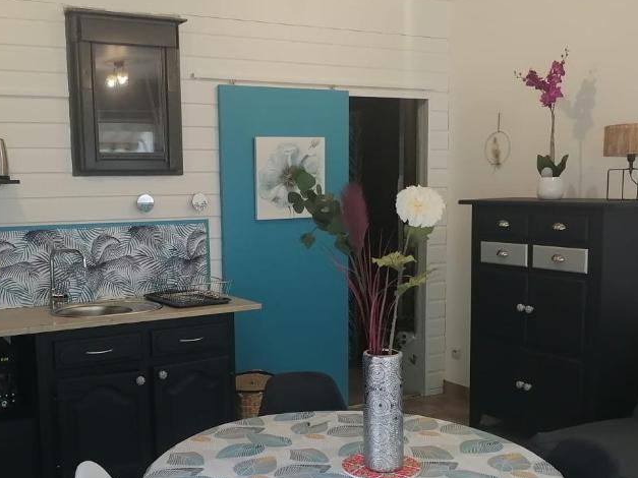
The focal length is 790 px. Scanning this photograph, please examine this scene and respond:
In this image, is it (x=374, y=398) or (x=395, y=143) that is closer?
(x=374, y=398)

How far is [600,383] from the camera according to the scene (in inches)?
156

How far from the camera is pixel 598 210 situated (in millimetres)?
3908

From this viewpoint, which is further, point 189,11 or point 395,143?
point 395,143

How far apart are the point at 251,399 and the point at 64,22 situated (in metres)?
2.20

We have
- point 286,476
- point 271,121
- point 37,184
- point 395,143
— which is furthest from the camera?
point 395,143

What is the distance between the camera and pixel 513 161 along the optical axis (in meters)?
5.03

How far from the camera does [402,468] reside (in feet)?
6.94

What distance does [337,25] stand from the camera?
496 cm

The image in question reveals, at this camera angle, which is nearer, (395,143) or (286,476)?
(286,476)

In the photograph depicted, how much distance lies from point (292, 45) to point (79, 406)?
247cm

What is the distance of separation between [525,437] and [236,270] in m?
1.88

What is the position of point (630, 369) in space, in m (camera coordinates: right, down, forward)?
(1.55, 0.66, 4.10)

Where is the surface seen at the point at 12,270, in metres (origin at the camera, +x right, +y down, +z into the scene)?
(-1.54, 0.15, 3.89)

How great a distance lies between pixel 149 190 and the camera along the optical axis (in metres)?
4.30

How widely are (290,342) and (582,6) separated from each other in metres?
2.50

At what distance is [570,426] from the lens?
13.1 ft

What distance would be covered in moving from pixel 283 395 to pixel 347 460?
704 millimetres

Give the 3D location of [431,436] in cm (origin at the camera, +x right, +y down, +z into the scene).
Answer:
(34, 60, 241)

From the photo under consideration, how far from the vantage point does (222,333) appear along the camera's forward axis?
12.9 ft

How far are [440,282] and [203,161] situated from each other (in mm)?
1958

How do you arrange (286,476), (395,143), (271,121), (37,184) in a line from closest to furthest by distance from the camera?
(286,476) < (37,184) < (271,121) < (395,143)

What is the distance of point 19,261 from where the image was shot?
3.91m
